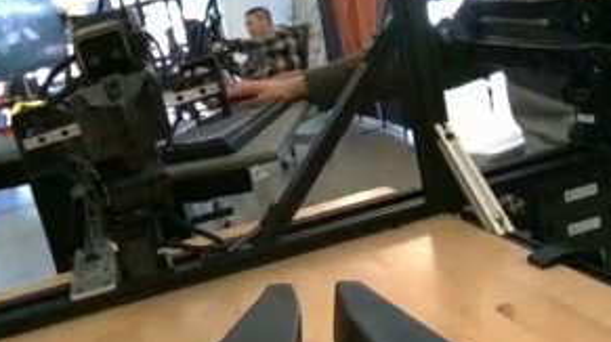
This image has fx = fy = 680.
Along the viewing direction, how far away is the spot at pixel (3, 168) in mm? -> 1125
Along the viewing direction, how far away is the spot at pixel (135, 305) in mm? -> 731
Along the viewing direction, how far away is the spot at pixel (416, 189) in mm? -> 862
Along the viewing direction, how far away is the spot at pixel (509, 290) in mm? -> 593
Along the viewing direction, how far away is the spot at pixel (78, 296) in mm? -> 735
Along the viewing direction, how far away is the spot at pixel (248, 292) in mm? -> 705
The spot at pixel (196, 242) — depth in mm? -> 817
Can you estimate how far the spot at pixel (196, 242) is from the spot at pixel (135, 305) in mm? -> 118
